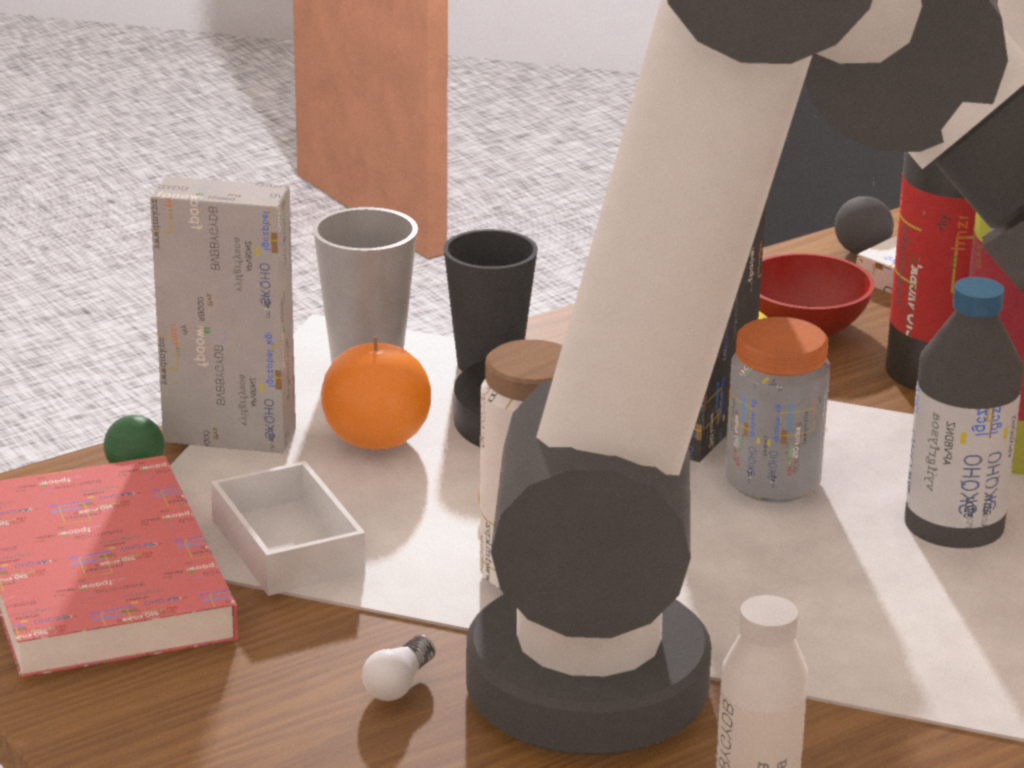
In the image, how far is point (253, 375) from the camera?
173.2 cm

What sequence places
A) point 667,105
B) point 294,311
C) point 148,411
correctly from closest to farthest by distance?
point 667,105, point 148,411, point 294,311

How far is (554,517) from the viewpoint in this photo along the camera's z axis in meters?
1.40

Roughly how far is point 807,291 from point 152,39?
3.16 m

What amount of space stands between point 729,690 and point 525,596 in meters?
0.12

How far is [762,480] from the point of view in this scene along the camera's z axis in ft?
5.56

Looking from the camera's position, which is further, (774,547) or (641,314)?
(774,547)

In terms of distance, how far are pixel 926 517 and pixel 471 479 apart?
0.973 feet

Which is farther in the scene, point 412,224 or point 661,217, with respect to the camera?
point 412,224

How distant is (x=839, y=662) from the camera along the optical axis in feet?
5.06

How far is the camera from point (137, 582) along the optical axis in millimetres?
1564

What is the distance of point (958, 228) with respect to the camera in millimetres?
1789

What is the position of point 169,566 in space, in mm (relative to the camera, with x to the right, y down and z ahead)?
(-205, 109, 1580)

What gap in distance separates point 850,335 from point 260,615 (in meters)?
0.56

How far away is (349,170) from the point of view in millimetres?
4226

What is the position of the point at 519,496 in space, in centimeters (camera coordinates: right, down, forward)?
(0.4, 6.0, 139.4)

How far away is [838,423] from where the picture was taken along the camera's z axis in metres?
1.80

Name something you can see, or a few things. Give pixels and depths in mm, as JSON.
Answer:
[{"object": "bottle", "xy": [965, 423], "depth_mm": 1619}, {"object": "ball", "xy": [133, 439], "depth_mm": 1703}]
